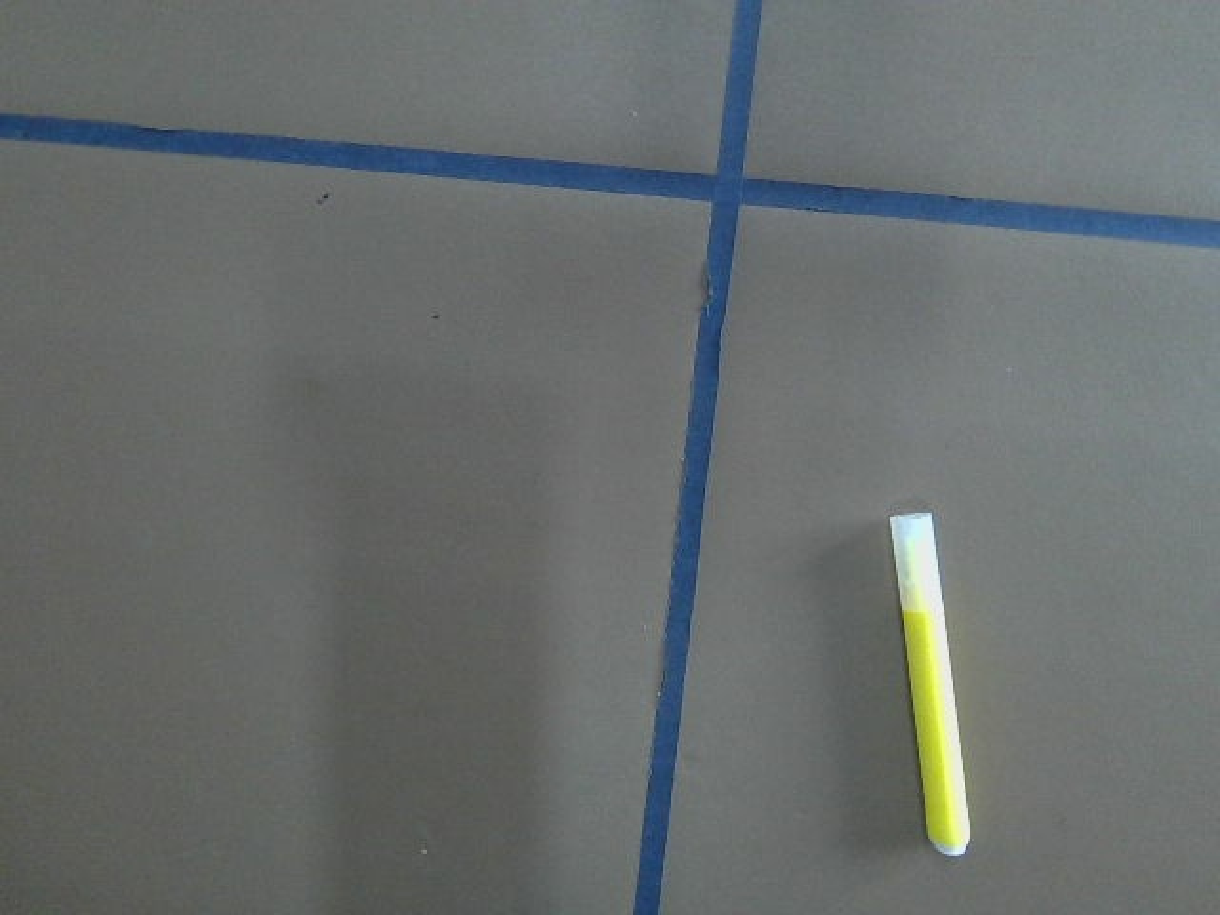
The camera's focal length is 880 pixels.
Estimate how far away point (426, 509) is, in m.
0.355
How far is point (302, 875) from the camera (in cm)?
36.5
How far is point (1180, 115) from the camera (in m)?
0.333
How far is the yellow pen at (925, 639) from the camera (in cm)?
34.4
